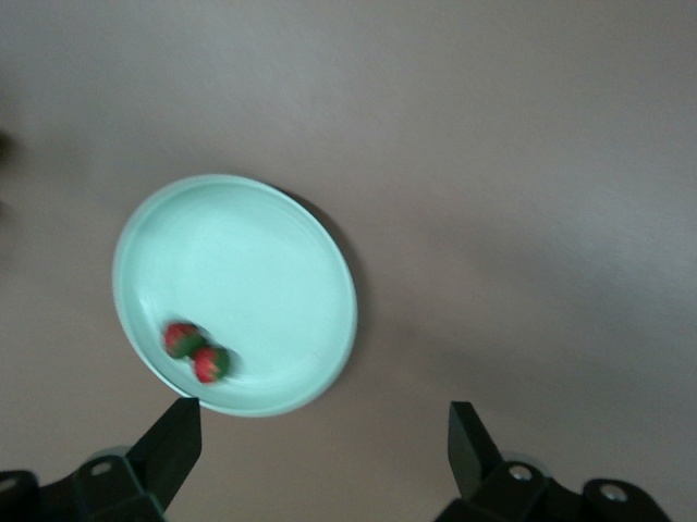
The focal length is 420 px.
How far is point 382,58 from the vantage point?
29.7cm

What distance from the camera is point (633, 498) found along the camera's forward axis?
9.3cm

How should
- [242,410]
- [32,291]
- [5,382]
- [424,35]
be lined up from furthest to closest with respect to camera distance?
[5,382]
[32,291]
[242,410]
[424,35]

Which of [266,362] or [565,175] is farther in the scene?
[266,362]

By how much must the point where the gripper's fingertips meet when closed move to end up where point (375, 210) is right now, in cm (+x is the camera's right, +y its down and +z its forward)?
(2.8, -10.5, 16.0)

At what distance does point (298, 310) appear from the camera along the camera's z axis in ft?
1.141

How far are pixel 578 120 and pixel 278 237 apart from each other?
0.234 metres

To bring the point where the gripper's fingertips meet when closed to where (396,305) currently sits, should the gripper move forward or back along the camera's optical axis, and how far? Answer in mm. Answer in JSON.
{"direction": "forward", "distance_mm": 177}

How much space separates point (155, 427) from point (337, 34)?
27.7 centimetres

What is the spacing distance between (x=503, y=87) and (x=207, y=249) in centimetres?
25.6

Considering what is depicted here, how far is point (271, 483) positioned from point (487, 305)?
0.267 m

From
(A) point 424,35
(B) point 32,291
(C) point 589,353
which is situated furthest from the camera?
(B) point 32,291

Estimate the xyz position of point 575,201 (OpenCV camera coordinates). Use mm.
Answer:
(162, -46, 304)

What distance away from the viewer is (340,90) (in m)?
0.306

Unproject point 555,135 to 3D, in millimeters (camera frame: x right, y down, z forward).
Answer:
(143, -92, 295)

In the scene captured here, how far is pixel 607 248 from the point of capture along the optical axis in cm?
30.9

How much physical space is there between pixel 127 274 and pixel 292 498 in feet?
0.853

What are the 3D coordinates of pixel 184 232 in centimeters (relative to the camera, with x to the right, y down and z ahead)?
(-13.7, -2.7, 34.4)

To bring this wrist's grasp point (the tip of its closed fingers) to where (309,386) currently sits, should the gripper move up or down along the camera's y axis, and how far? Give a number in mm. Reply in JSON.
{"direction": "down", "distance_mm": 37}

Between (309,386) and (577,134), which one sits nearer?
(577,134)

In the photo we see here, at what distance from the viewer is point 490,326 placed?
336 millimetres

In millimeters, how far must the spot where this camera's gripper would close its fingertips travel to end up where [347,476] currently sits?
264

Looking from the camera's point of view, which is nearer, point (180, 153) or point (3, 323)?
point (180, 153)

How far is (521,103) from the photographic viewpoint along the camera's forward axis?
11.51 inches

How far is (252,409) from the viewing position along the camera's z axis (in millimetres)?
357

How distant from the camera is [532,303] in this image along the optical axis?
1.072ft

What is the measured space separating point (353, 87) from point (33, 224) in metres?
0.303
